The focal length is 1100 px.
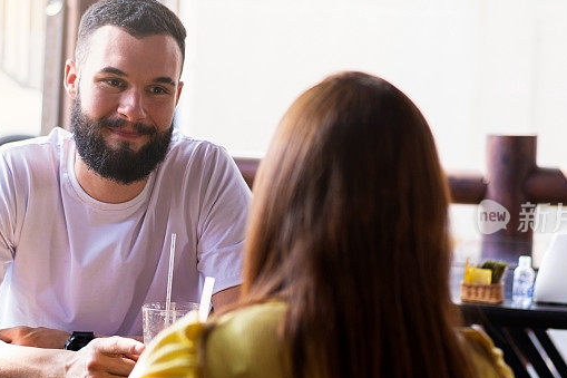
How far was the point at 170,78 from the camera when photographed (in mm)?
2046

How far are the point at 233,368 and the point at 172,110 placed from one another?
1144 millimetres

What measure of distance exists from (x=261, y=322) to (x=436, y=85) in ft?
28.3

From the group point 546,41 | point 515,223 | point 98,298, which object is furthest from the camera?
point 546,41

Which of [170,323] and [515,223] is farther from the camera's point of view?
[515,223]

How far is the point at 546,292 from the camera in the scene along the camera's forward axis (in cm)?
274

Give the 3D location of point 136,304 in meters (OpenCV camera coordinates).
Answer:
(-0.27, 0.21, 2.03)

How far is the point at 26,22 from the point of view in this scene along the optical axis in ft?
20.2

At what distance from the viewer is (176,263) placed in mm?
2098

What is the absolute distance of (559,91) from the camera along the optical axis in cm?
940

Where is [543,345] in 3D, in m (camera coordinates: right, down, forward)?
(0.78, 0.47, 3.28)

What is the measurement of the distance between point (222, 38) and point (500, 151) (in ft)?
19.1

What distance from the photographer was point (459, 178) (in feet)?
12.3

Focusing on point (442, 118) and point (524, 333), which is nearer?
point (524, 333)

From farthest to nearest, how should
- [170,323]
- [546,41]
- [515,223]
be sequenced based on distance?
[546,41], [515,223], [170,323]

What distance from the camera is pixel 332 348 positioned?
101 cm

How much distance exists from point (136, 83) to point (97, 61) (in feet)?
0.28

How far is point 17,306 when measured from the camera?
2.00 m

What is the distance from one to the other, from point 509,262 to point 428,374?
7.29ft

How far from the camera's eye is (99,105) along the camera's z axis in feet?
6.64

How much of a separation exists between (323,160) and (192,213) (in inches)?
43.3

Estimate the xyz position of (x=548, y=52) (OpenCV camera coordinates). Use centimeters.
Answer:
(226, -116, 945)

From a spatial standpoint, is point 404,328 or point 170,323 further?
point 170,323
